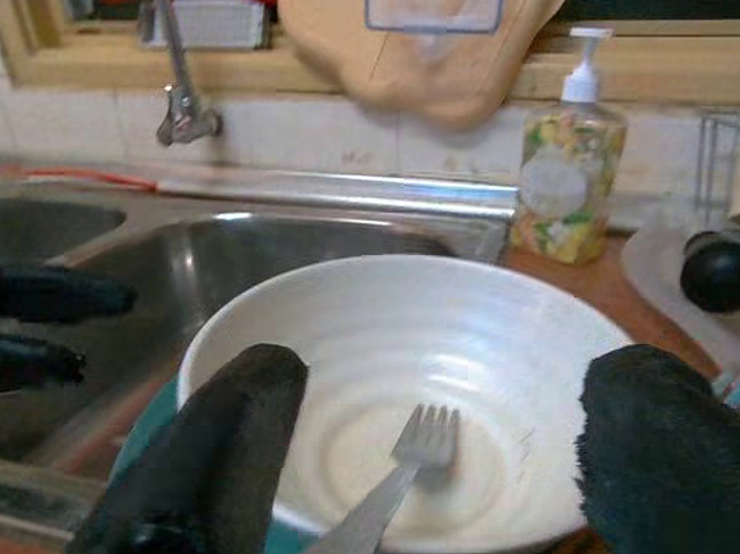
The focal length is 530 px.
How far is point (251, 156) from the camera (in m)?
0.666
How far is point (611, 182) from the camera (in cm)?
44.4
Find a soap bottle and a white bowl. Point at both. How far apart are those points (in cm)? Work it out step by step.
Soap bottle: pixel (573, 145), depth ≈ 42.4 cm
White bowl: pixel (393, 332), depth ≈ 25.9 cm
Difference in the image plane ≈ 20.1 cm
Depth difference = 42.4 - 25.9 = 16.5 cm
Total distance = √(difference in the image plane² + depth difference²) = √(20.1² + 16.5²) = 26.0 cm
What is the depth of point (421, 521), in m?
0.202
